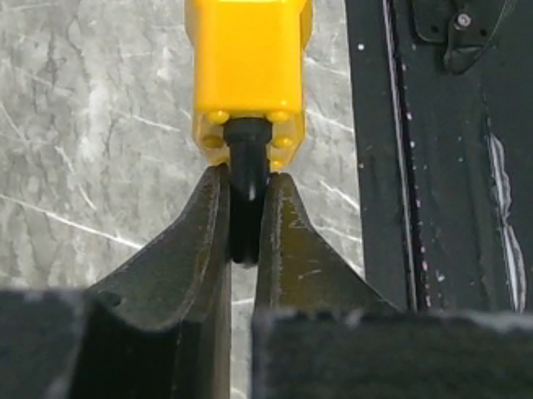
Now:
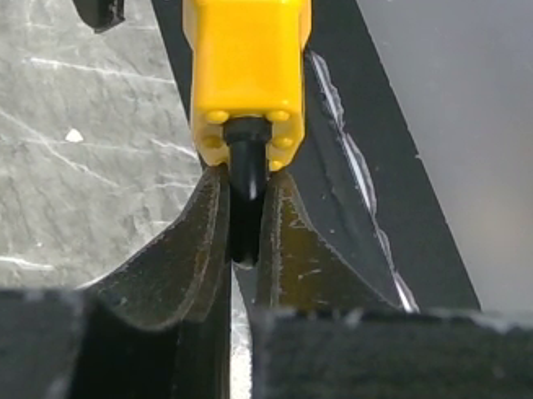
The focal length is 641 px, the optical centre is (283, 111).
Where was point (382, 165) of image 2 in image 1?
out of view
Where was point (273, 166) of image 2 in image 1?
on the gripper
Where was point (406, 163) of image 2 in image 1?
out of view
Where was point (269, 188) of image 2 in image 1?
on the gripper
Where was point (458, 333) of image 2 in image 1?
on the gripper
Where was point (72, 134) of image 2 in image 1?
hidden
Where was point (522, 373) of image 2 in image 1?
on the gripper
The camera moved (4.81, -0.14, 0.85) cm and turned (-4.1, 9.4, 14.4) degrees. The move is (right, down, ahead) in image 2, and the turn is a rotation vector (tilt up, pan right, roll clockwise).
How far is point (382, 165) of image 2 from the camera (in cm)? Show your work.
Match in image 1: out of view, so can't triangulate
Estimated depth ≈ 45.4 cm
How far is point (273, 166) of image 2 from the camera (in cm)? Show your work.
Match in image 1: it moves with the camera, so can't triangulate
Estimated depth ≈ 14.2 cm
